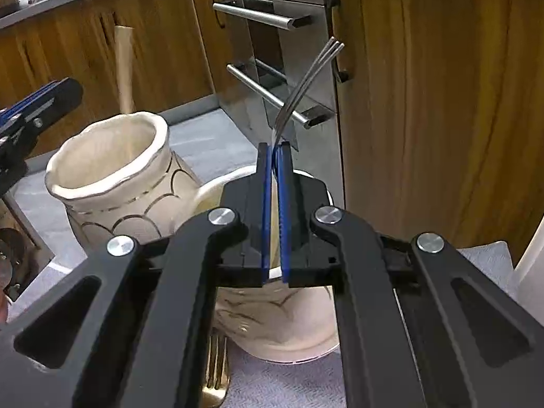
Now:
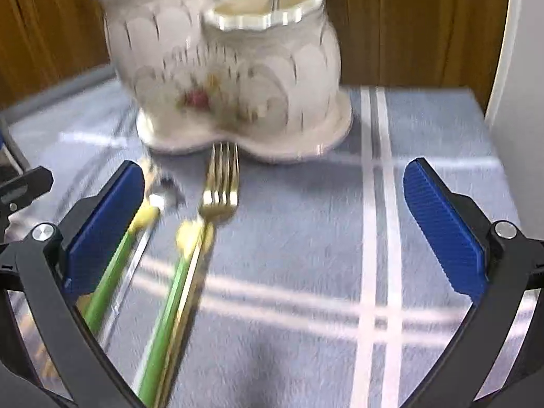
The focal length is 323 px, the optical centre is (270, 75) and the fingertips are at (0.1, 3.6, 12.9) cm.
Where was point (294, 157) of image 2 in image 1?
[287, 363]
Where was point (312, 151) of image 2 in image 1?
[308, 359]
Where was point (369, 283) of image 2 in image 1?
out of view
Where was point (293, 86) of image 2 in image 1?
[284, 323]
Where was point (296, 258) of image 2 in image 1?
out of view
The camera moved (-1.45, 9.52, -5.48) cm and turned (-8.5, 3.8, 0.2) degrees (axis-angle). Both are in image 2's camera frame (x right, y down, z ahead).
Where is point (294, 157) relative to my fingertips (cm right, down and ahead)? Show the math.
In image 1: (287, 363)
Lens distortion: too large to triangulate
Depth by eye ≈ 21.7 cm
Right of the camera ≈ 1.7 cm
Down from the camera ≈ 5.7 cm
From the fingertips = (right, down, depth) − fingertips = (1.7, 5.7, 21.7) − (0.1, 3.6, 12.9) = (1.6, 2.1, 8.8) cm
Is that point where the fingertips would close? no
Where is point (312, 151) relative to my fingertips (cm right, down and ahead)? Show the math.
In image 1: (308, 359)
Lens distortion: too large to triangulate
Depth by eye ≈ 21.6 cm
Right of the camera ≈ 2.9 cm
Down from the camera ≈ 5.3 cm
From the fingertips = (right, down, depth) − fingertips = (2.9, 5.3, 21.6) − (0.1, 3.6, 12.9) = (2.8, 1.7, 8.7) cm
Is that point where the fingertips would close? no
